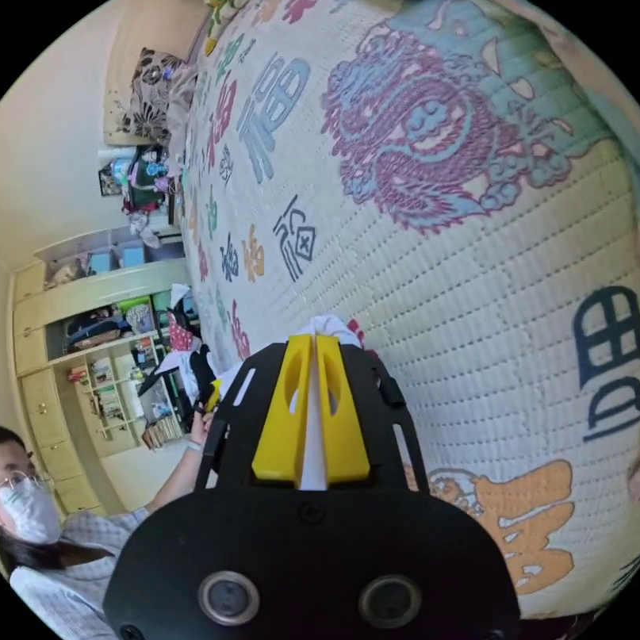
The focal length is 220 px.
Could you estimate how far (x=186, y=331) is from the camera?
46.26 inches

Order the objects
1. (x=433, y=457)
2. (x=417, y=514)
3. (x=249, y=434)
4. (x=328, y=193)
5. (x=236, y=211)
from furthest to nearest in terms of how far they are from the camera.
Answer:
(x=236, y=211) > (x=328, y=193) > (x=433, y=457) > (x=249, y=434) > (x=417, y=514)

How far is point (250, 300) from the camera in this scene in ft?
0.918

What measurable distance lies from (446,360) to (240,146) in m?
0.321

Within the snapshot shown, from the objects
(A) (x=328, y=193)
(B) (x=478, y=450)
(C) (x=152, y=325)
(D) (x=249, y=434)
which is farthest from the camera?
(C) (x=152, y=325)

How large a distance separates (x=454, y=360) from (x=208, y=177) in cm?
50.5

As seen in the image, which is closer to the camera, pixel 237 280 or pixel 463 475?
pixel 463 475

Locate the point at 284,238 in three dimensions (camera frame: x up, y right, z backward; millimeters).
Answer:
(72, -31, -188)

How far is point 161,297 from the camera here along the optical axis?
2.050 m

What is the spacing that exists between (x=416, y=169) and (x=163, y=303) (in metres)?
2.621

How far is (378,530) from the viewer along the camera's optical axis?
3.6cm

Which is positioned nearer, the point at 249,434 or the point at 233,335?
the point at 249,434

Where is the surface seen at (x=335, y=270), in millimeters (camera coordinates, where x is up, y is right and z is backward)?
(33, 11, -147)

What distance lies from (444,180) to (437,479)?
0.162m

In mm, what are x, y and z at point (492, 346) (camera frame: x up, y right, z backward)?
(-10, 74, -79)

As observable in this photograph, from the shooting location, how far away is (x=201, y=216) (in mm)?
476

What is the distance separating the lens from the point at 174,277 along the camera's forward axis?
214.5cm

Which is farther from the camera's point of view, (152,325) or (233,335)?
(152,325)

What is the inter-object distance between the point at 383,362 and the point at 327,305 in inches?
2.25

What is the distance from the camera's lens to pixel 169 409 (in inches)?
74.89

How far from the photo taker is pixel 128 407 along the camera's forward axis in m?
1.849

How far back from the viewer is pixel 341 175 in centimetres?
12.4

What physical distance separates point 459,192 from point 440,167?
0.049 feet
